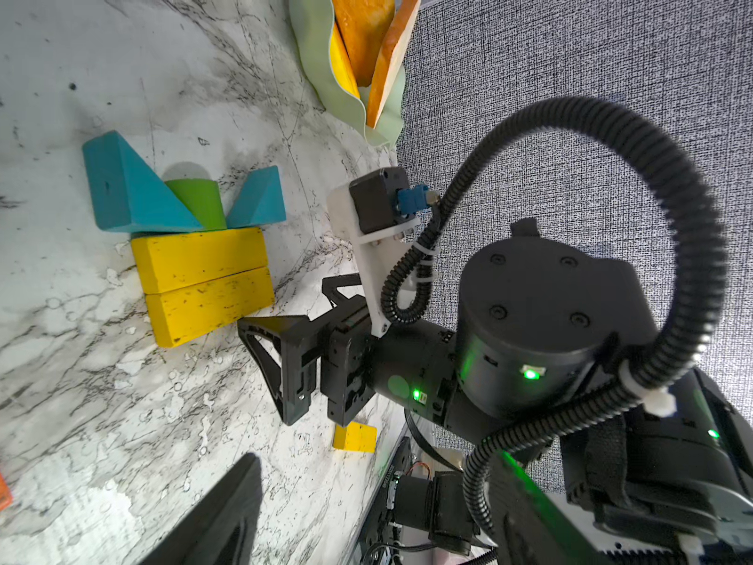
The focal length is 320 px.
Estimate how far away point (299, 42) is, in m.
0.303
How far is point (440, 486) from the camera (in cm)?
43.9
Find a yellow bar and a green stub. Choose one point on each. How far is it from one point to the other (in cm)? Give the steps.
Yellow bar: pixel (182, 260), depth ≈ 18.3 cm
Green stub: pixel (195, 191), depth ≈ 19.0 cm
Gap across the image ≈ 4.0 cm
Depth gap = 19.0 − 18.3 = 0.7 cm
Total distance = √(gap across the image² + depth gap²) = √(4.0² + 0.7²) = 4.1 cm
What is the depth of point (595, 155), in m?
0.529
